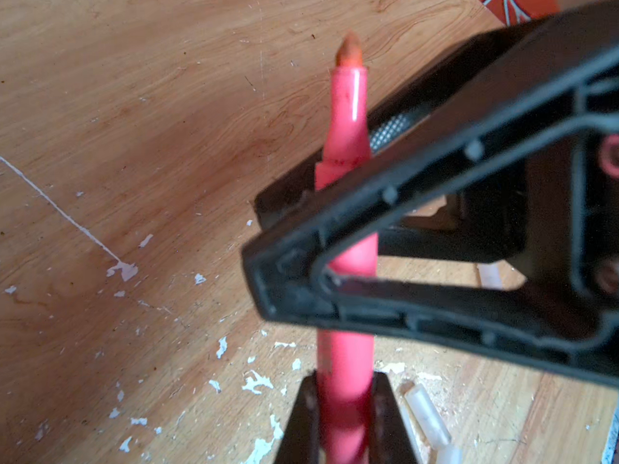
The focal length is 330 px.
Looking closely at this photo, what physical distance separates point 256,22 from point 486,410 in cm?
38.0

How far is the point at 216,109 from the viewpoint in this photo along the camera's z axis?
27.7cm

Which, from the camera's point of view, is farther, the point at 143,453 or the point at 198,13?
the point at 198,13

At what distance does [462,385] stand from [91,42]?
388 millimetres

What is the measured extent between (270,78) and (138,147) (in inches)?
5.01

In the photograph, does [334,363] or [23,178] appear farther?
[23,178]

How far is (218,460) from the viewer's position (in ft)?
0.67

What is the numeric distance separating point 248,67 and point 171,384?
0.24 metres

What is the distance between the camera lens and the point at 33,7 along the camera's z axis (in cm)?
27.0

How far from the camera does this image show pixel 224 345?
223 mm

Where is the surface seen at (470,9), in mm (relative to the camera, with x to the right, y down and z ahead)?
(229, -294, 420)

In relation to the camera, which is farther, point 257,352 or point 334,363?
point 257,352

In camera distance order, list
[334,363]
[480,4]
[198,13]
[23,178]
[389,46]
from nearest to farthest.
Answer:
[334,363] → [23,178] → [198,13] → [389,46] → [480,4]

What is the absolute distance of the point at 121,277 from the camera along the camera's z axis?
8.75 inches

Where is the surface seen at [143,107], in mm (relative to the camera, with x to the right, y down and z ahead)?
(-128, -92, 263)

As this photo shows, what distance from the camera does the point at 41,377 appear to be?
0.20 metres

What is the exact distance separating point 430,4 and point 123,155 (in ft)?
1.32

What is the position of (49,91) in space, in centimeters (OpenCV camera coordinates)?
(-18.8, -9.8, 25.1)

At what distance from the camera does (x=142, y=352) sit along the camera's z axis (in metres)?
0.21

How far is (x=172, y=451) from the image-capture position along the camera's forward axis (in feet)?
0.66

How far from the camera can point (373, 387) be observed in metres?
0.09

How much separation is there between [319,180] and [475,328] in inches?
1.71

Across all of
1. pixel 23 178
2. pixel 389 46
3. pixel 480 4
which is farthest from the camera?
pixel 480 4
